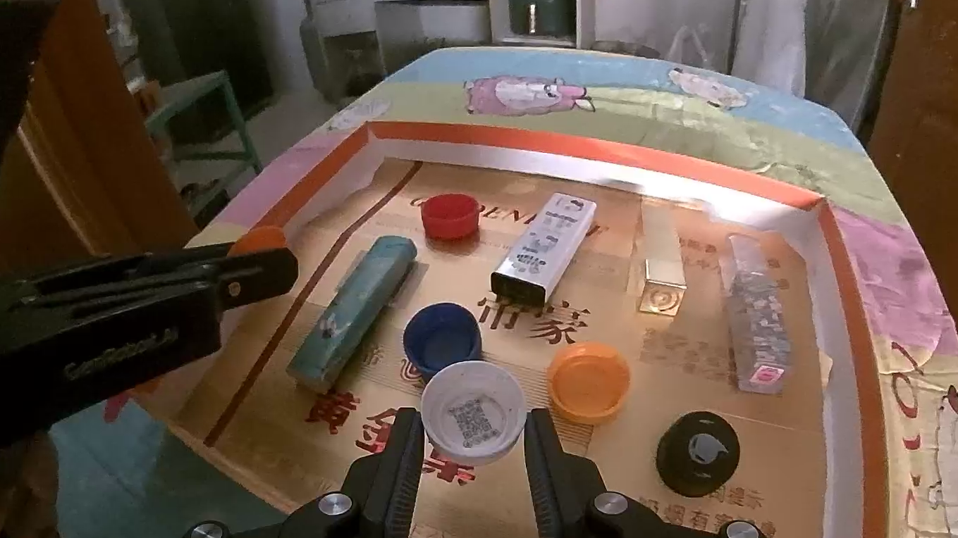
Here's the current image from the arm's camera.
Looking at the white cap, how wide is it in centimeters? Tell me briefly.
The white cap is approximately 3.0 cm in width.
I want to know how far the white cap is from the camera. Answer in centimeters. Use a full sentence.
The camera's distance to the white cap comes out to 12.6 cm.
